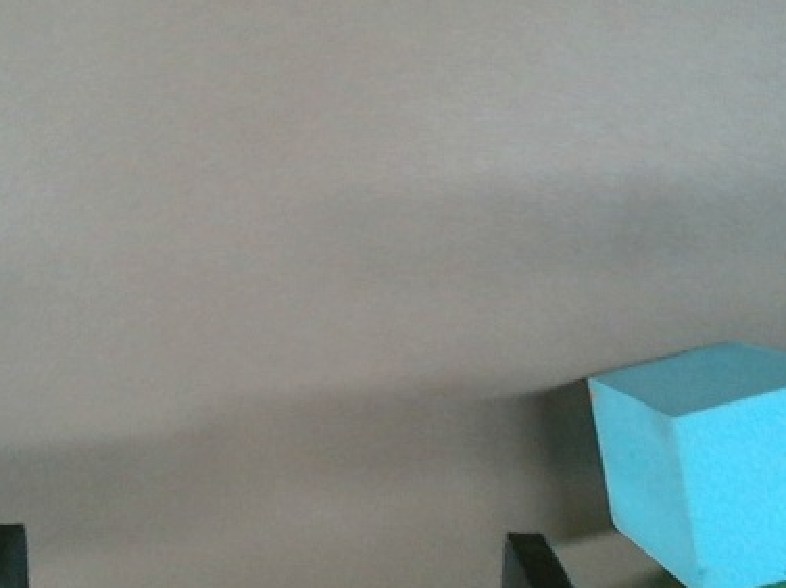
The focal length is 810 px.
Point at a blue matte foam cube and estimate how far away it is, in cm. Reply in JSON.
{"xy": [734, 451], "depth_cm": 23.7}
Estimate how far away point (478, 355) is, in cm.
29.0
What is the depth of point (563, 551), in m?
0.299
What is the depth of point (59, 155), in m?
0.272
